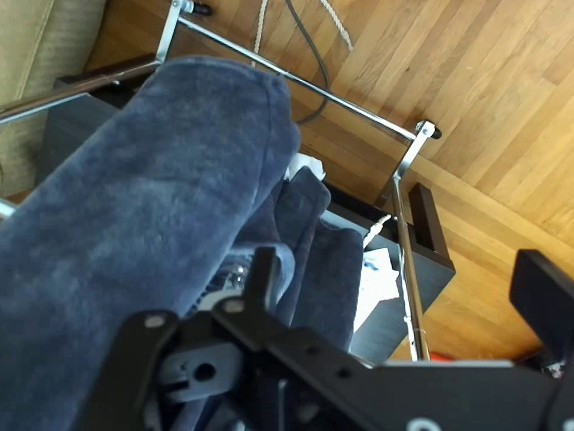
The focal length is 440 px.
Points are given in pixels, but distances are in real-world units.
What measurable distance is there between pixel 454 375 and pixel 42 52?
3.781 ft

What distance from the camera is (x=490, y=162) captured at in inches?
49.75

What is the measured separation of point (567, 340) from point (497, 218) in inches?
52.91

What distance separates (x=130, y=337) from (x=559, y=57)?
4.395 ft

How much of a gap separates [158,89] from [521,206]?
1.274 meters

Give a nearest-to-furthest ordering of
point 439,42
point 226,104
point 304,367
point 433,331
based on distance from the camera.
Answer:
point 304,367
point 226,104
point 439,42
point 433,331

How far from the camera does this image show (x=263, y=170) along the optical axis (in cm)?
29.8

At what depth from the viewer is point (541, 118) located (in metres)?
1.190

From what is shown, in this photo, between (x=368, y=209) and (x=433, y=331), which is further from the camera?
(x=433, y=331)

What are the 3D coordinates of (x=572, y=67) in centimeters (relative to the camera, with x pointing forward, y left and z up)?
(112.4, -75.6, 39.2)

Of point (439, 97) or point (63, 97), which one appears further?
point (439, 97)

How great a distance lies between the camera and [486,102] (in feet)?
3.911

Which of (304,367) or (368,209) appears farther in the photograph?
(368,209)

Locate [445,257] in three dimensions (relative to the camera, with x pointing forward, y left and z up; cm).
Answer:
(96.8, -35.6, -9.5)

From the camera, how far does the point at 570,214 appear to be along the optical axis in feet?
4.255

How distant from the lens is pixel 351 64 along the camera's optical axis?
119.5 centimetres

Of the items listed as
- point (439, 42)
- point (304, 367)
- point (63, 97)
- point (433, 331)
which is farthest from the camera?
point (433, 331)

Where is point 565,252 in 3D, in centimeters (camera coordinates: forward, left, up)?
(135.4, -88.9, -11.8)

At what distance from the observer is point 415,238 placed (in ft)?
3.488

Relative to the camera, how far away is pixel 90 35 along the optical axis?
3.781ft

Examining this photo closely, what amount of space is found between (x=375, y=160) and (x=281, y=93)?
963mm

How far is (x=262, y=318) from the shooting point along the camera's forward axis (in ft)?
0.367

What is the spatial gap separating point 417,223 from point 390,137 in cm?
28.7
